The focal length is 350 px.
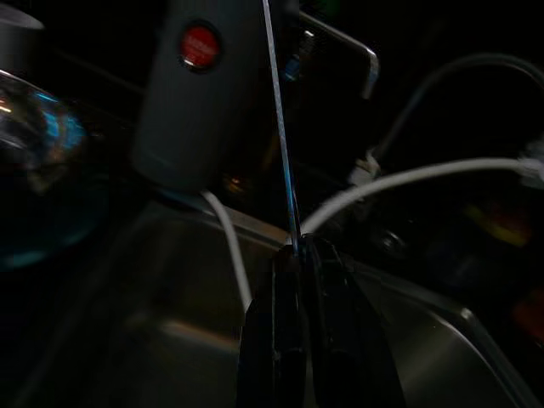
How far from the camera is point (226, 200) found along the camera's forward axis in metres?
0.453

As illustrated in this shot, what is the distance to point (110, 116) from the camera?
0.470 meters

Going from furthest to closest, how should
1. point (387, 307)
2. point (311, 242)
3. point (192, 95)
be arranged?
1. point (387, 307)
2. point (192, 95)
3. point (311, 242)

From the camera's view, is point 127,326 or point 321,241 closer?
point 321,241

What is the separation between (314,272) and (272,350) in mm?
25

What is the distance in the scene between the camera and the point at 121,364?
1.344 ft

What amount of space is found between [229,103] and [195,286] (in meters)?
0.245

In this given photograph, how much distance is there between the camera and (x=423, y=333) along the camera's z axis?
505 mm

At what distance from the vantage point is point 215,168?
0.424 meters

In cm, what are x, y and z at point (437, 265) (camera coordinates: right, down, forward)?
(26.7, 11.7, 55.9)

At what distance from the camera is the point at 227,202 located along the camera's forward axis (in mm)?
451

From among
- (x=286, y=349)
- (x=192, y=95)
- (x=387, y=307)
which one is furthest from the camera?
(x=387, y=307)

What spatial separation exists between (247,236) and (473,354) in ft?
1.196

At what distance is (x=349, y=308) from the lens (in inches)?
2.92

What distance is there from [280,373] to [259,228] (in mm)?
393

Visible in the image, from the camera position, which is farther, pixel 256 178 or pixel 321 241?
pixel 256 178

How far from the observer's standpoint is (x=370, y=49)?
34.3 cm

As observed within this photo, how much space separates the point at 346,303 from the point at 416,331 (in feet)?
1.663

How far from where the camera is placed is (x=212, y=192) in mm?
444

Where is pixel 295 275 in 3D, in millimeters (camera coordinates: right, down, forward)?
(5, 20, 85)

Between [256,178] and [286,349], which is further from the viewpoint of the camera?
[256,178]

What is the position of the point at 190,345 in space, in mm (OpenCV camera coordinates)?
(-116, 209, 465)

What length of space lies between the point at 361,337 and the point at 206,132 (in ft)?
1.124
